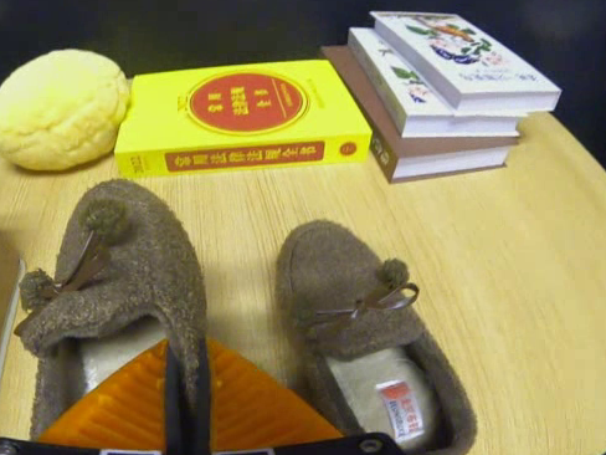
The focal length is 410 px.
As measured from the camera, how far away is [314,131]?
409 mm

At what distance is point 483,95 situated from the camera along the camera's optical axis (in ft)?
1.234

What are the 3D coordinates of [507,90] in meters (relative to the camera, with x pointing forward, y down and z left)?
(0.381, -0.153, -0.232)

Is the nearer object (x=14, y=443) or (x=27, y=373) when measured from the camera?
(x=14, y=443)

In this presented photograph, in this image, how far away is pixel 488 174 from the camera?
42.9 cm

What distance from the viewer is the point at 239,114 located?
16.63 inches

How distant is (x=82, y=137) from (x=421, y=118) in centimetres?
34.6

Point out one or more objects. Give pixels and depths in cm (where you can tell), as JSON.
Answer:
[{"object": "wooden table", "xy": [550, 259]}, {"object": "yellow book", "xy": [242, 117], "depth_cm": 41.9}, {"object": "yellow bun-shaped toy", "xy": [56, 107], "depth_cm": 32.6}]

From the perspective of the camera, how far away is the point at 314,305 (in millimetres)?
243

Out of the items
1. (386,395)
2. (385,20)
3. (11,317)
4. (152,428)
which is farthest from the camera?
(385,20)

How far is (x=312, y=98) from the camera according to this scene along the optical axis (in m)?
0.449

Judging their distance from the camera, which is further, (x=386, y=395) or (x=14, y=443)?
(x=386, y=395)

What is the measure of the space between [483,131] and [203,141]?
30.6cm

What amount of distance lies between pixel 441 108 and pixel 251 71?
0.834 feet

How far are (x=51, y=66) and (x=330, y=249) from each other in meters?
0.350

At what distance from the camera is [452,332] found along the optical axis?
29.7 centimetres

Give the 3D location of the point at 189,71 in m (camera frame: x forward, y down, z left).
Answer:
(0.489, -0.238, 0.144)

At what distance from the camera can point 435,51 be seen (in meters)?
0.435
